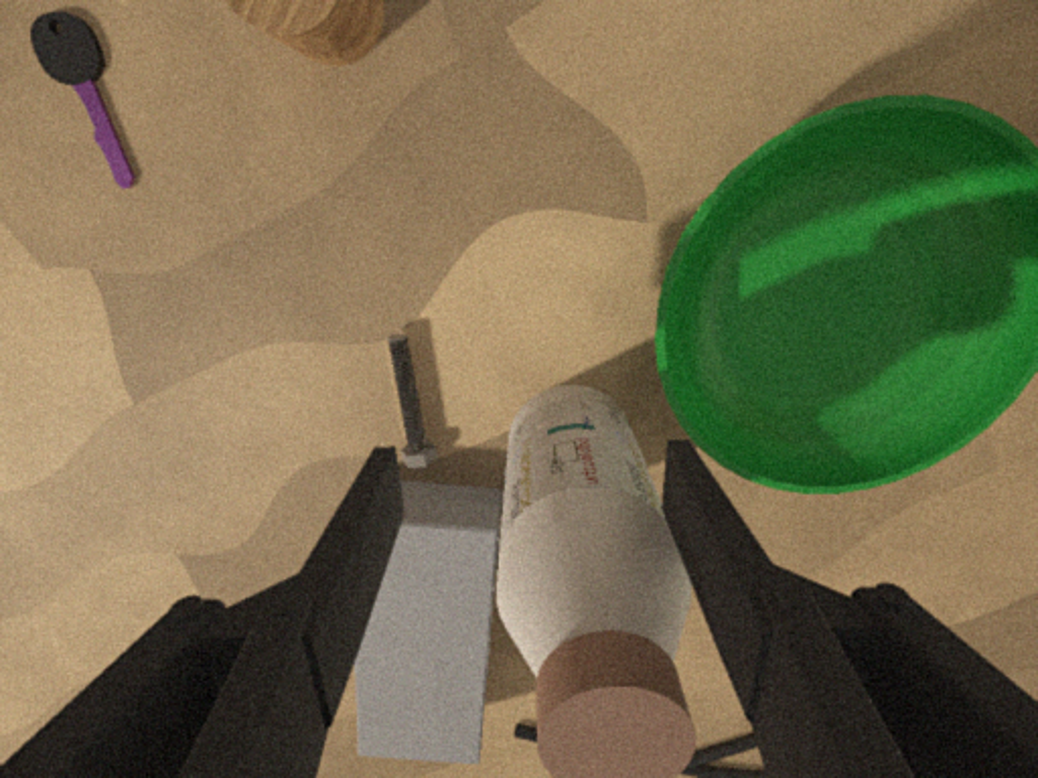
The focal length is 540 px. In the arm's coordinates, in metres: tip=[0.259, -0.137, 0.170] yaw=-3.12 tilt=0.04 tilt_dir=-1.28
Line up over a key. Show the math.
Key: at (82, 71)
Where the gripper would land: (531, 376)
Gap right in the image ≈ -0.143 m
Gap up in the image ≈ 0.108 m
Image right, in the arm's axes = (cos(yaw), sin(yaw)) = (cos(-3.12), sin(-3.12)) = (-1.000, -0.022)
Image up, in the arm's axes = (-sin(yaw), cos(yaw)) = (0.022, -1.000)
Move = gap right × image right + gap up × image up = -0.143 × (-1.000, -0.022) + 0.108 × (0.022, -1.000) = (0.145, -0.105) m
New position = tip + move = (0.259, -0.137) + (0.145, -0.105) = (0.404, -0.242) m
Distance to move = √(0.145² + (-0.105)²) = 0.179 m
Lined up to begin with (within 0.02 m)? 0.179 ≥ 0.02, so no
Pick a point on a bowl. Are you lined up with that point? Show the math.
Bowl: at (856, 296)
Where the gripper would land: (531, 376)
Gap right in the image ≈ 0.118 m
Gap up in the image ≈ 0.029 m
Image right, in the arm's axes = (cos(yaw), sin(yaw)) = (cos(-3.12), sin(-3.12)) = (-1.000, -0.022)
Image up, in the arm's axes = (-sin(yaw), cos(yaw)) = (0.022, -1.000)
Move = gap right × image right + gap up × image up = 0.118 × (-1.000, -0.022) + 0.029 × (0.022, -1.000) = (-0.117, -0.032) m
New position = tip + move = (0.259, -0.137) + (-0.117, -0.032) = (0.142, -0.169) m
Distance to move = √((-0.117)² + (-0.032)²) = 0.121 m
Lined up (within 0.02 m)? 0.121 ≥ 0.02, so no
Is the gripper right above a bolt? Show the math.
Bolt: at (410, 404)
Where the gripper would land: (531, 376)
Gap right in the image ≈ -0.046 m
Gap up in the image ≈ -0.007 m
Image right, in the arm's axes = (cos(yaw), sin(yaw)) = (cos(-3.12), sin(-3.12)) = (-1.000, -0.022)
Image up, in the arm's axes = (-sin(yaw), cos(yaw)) = (0.022, -1.000)
Move = gap right × image right + gap up × image up = -0.046 × (-1.000, -0.022) + (-0.007) × (0.022, -1.000) = (0.046, 0.008) m
New position = tip + move = (0.259, -0.137) + (0.046, 0.008) = (0.305, -0.129) m
Distance to move = √(0.046² + 0.008²) = 0.047 m
Lined up (within 0.02 m)? 0.047 ≥ 0.02, so no
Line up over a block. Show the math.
Block: at (430, 629)
Where the gripper would land: (531, 376)
Gap right in the image ≈ -0.043 m
Gap up in the image ≈ -0.097 m
Image right, in the arm's axes = (cos(yaw), sin(yaw)) = (cos(-3.12), sin(-3.12)) = (-1.000, -0.022)
Image up, in the arm's axes = (-sin(yaw), cos(yaw)) = (0.022, -1.000)
Move = gap right × image right + gap up × image up = -0.043 × (-1.000, -0.022) + (-0.097) × (0.022, -1.000) = (0.041, 0.098) m
New position = tip + move = (0.259, -0.137) + (0.041, 0.098) = (0.300, -0.039) m
Distance to move = √(0.041² + 0.098²) = 0.106 m
Lined up to begin with (within 0.02 m)? 0.106 ≥ 0.02, so no
